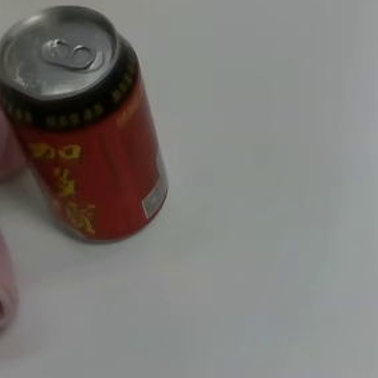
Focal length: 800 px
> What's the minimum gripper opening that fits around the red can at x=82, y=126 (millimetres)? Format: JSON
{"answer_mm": 55}
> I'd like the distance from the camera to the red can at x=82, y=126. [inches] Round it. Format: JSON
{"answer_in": 13}
